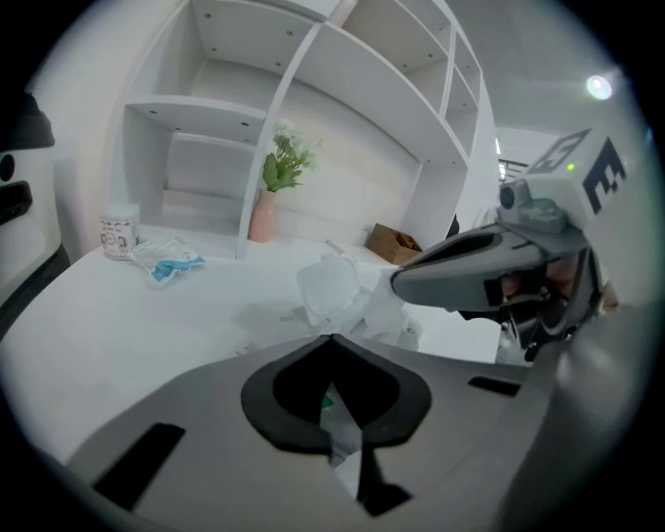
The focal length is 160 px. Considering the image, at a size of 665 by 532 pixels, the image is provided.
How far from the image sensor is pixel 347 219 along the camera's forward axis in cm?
59.9

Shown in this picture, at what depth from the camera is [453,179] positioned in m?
0.517

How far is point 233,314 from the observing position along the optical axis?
152 millimetres

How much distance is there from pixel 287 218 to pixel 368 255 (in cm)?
30.7

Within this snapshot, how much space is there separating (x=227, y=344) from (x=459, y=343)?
355mm

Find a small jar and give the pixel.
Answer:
(121,231)

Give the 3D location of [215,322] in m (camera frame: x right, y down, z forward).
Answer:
(-0.117, 0.061, 0.132)

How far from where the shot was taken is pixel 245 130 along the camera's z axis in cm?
23.3

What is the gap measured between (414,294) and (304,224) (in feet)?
1.548

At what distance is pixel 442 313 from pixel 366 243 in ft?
1.398

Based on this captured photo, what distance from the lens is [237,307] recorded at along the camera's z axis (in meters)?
0.163

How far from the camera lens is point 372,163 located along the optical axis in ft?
1.773

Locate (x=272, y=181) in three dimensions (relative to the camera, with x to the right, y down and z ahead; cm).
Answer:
(-13.2, -18.3, 31.8)

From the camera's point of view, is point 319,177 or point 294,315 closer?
point 294,315

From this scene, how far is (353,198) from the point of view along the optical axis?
57.2cm

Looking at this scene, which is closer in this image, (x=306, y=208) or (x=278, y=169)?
(x=278, y=169)

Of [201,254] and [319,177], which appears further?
[319,177]

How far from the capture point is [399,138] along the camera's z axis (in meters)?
0.508
